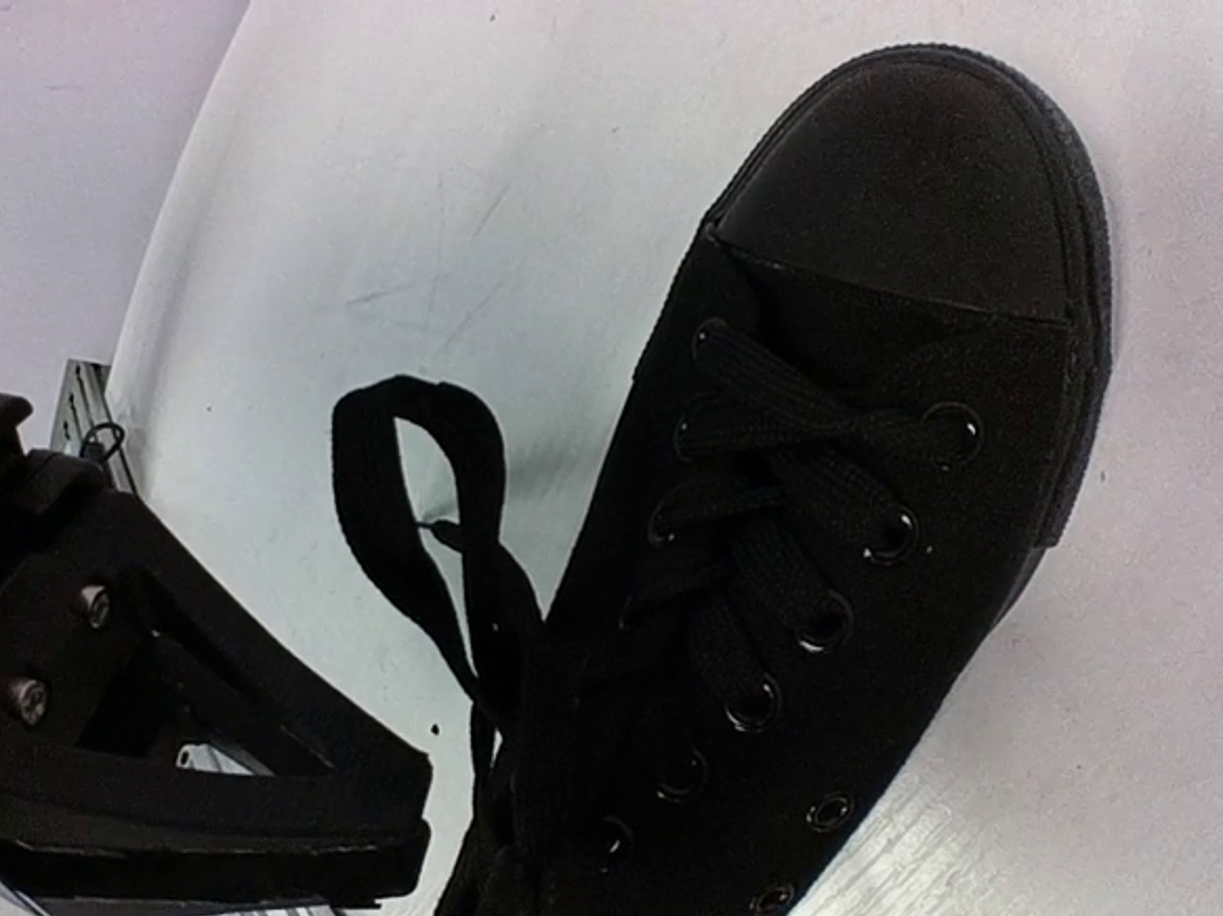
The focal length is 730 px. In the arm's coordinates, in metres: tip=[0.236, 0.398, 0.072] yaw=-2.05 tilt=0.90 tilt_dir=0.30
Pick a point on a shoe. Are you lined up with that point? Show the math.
Shoe: at (847, 452)
Where the gripper would land if lowered vertically: (638, 831)
Offset right in the picture ≈ 0.034 m
Offset up in the picture ≈ 0.059 m
Picture right, in the arm's axes = (cos(yaw), sin(yaw)) = (cos(-2.05), sin(-2.05)) = (-0.461, -0.887)
Picture up, in the arm's axes = (-sin(yaw), cos(yaw)) = (0.887, -0.461)
Move = offset right × picture right + offset up × picture up = 0.034 × (-0.461, -0.887) + 0.059 × (0.887, -0.461) = (0.037, -0.057) m
Goal = tip + move = (0.236, 0.398) + (0.037, -0.057) = (0.273, 0.341) m
Length of the move = √(0.037² + (-0.057)²) = 0.068 m
Lined up (within 0.02 m)? 0.068 ≥ 0.02, so no
